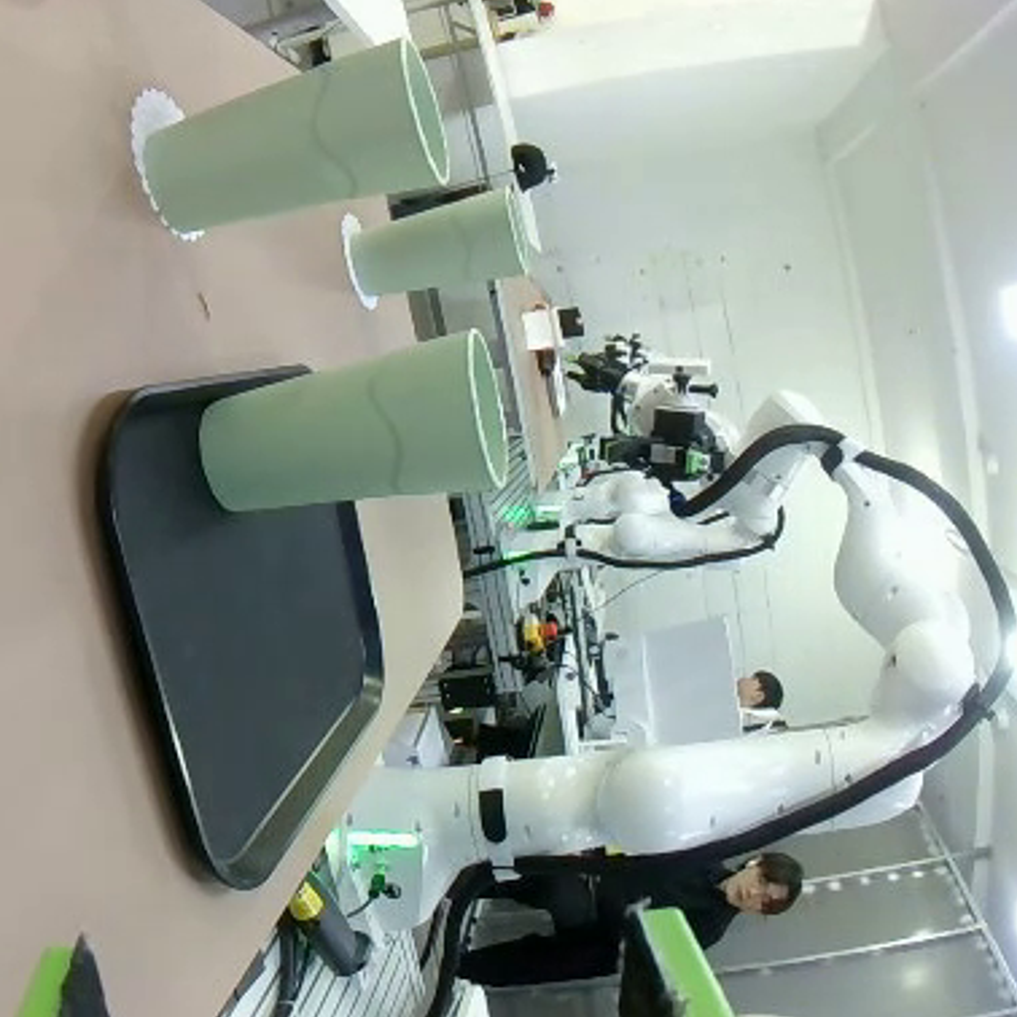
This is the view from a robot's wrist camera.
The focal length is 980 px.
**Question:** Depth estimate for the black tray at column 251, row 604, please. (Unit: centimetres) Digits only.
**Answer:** 57.0

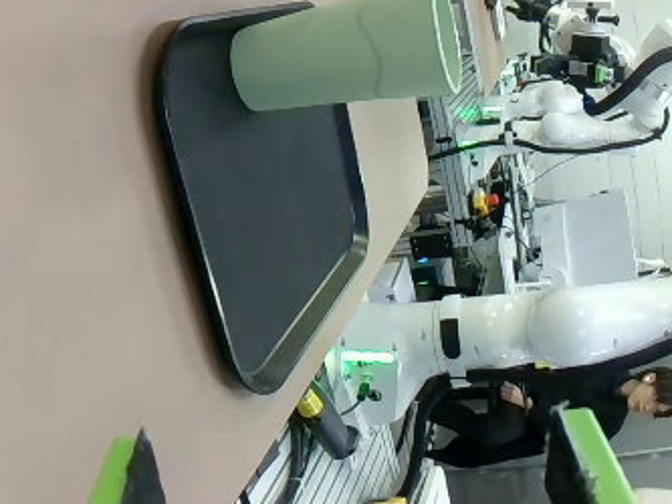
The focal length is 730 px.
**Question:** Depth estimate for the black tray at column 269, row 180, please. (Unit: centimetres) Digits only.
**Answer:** 57.0

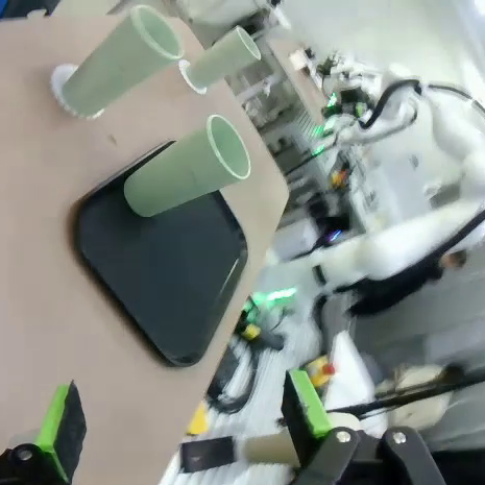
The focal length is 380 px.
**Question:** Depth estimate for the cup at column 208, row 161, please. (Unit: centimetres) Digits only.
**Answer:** 41.6

